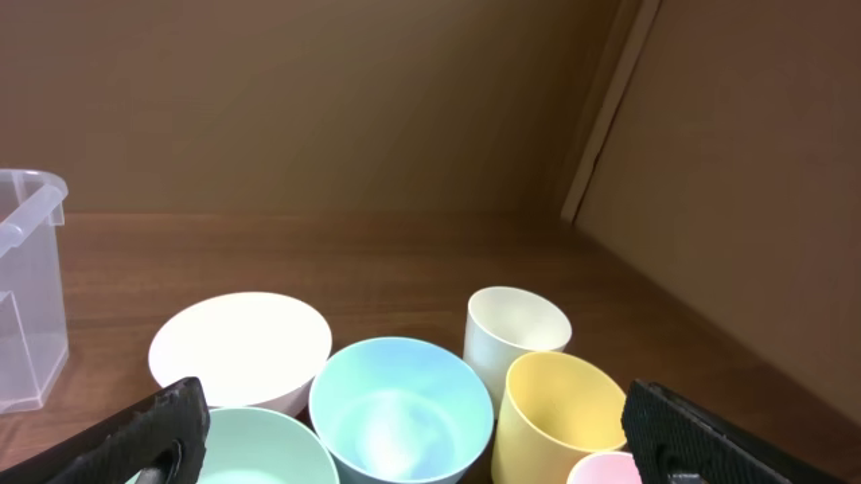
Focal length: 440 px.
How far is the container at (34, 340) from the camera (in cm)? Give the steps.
Real size ≈ 15.8 cm
Opposite edges: (34, 171), (34, 409)
Size in the image = 409 − 171 = 238 px
Depth = focal length × real size ÷ size in the image = 440 × 15.8 ÷ 238 = 29.2 cm
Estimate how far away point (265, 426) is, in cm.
25.7
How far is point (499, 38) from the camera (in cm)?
60.9
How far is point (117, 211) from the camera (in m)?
0.542
